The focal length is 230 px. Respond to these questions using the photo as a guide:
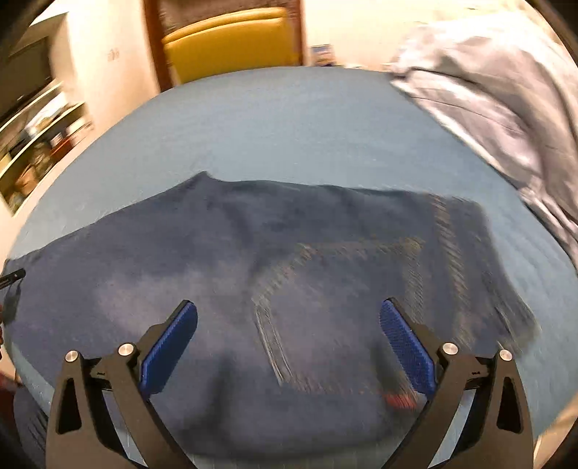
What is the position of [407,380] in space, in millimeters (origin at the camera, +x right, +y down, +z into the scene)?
(76, 94, 106)

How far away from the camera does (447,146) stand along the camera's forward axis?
1.206 ft

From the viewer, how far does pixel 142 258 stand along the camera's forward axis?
0.636 feet

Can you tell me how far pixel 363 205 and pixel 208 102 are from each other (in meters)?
0.673

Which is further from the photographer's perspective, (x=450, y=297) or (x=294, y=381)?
(x=450, y=297)

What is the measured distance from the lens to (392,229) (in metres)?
0.177

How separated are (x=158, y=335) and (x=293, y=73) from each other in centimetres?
112.7

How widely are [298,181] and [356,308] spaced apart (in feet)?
0.623

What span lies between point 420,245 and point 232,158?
0.984 feet

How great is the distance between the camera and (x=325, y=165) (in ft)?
1.015

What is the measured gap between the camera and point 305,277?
0.526 ft

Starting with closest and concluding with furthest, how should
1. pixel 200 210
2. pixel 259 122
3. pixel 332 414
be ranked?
pixel 332 414, pixel 200 210, pixel 259 122

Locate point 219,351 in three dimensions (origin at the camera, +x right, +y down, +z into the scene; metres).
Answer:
(-0.046, 0.076, 0.126)

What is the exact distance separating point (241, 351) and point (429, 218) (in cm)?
19.1

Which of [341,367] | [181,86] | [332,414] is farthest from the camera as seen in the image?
[181,86]

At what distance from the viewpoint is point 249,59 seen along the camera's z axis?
1067mm

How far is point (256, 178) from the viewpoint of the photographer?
0.298m

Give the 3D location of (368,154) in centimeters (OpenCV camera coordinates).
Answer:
(12.8, -13.0, 32.9)

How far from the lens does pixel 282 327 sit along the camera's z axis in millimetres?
138

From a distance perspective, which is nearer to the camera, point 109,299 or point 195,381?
point 195,381

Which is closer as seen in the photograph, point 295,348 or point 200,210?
point 295,348

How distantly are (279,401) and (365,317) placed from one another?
0.258 ft

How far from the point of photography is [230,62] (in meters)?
1.063
